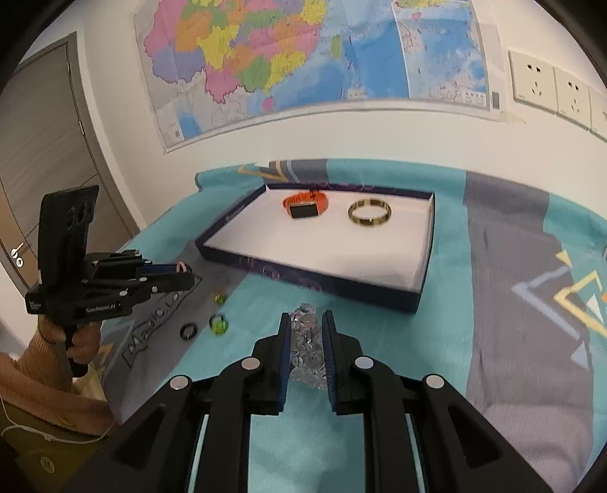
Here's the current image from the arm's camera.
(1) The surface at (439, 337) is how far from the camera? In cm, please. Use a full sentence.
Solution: The camera's distance to the surface at (439, 337) comes out to 16.5 centimeters.
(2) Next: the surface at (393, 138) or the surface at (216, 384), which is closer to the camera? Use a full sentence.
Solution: Comparing the surface at (393, 138) with the surface at (216, 384), the nearer to the camera is the surface at (216, 384).
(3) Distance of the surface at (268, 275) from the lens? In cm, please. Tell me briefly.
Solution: The surface at (268, 275) sits 26.4 centimeters from the camera.
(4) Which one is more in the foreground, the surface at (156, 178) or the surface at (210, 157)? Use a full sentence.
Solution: Of the surface at (156, 178) and the surface at (210, 157), the camera is closer to the surface at (210, 157).
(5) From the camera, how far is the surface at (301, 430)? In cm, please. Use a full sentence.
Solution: Relative to the camera, the surface at (301, 430) sits at a depth of 13.7 centimeters.
